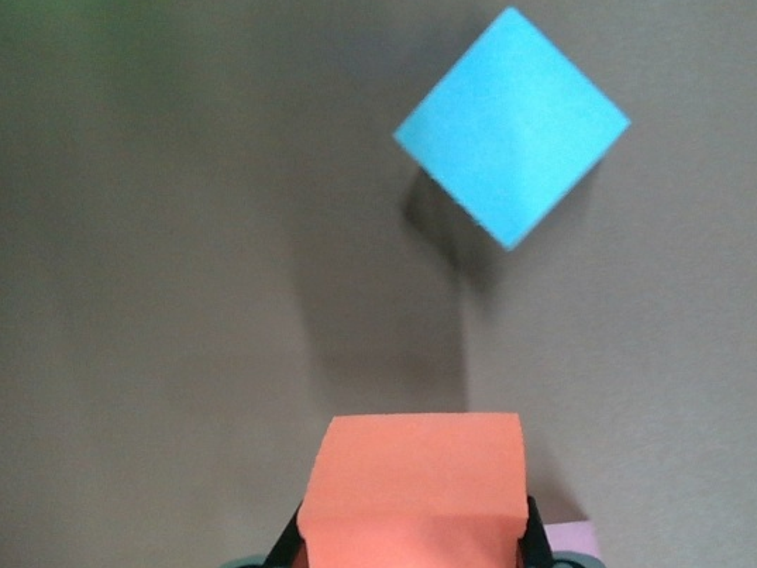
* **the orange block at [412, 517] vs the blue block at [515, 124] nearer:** the orange block
